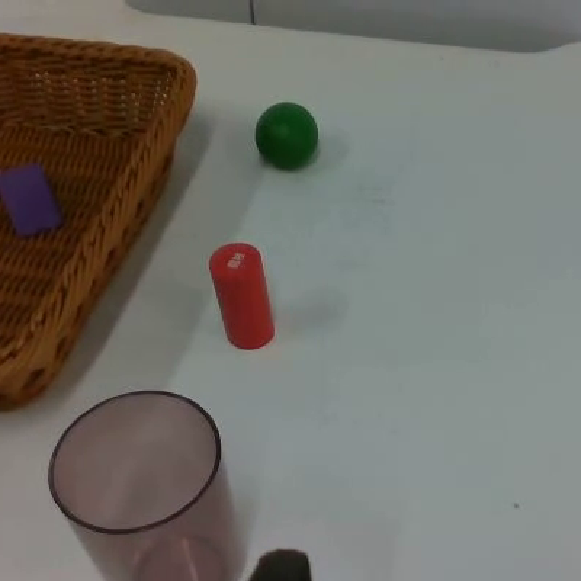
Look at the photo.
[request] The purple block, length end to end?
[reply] Estimated 0.043 metres.
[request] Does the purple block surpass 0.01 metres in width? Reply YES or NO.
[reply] YES
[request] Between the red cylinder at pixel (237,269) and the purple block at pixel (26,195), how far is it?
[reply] I'd say 0.181 metres.
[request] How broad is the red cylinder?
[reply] Maybe 0.028 metres.
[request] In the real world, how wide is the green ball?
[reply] It's about 0.042 metres across.
